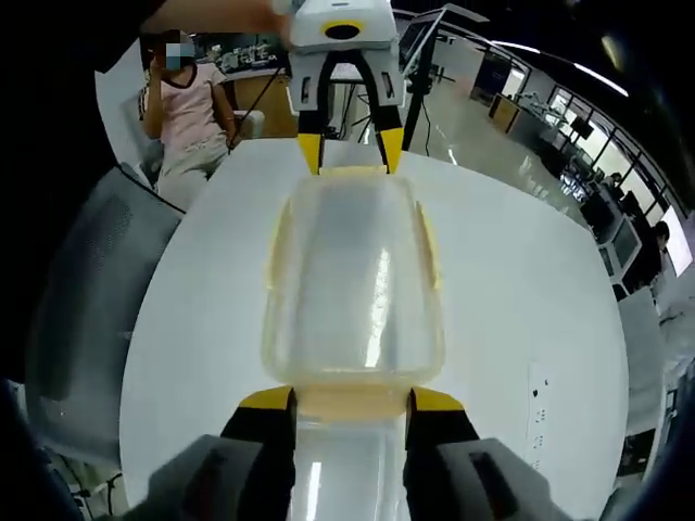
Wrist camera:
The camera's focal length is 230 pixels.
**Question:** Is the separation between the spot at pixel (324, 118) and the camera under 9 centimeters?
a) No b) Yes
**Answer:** a

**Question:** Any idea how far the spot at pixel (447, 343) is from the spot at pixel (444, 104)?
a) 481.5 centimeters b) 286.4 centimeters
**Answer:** a

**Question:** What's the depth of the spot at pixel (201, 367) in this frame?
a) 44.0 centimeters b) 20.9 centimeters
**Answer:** b

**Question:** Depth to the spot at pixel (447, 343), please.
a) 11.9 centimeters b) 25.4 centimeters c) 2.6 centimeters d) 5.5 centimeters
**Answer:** b

